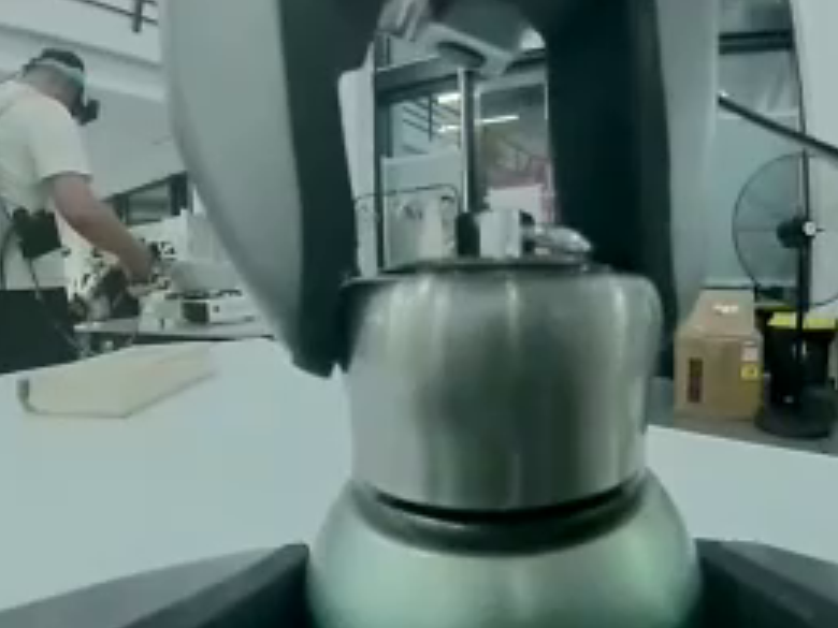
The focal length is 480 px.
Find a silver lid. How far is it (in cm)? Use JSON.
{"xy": [491, 378], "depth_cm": 6.3}
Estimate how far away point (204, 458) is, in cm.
34.5
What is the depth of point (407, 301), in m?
0.065
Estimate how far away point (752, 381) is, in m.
2.507
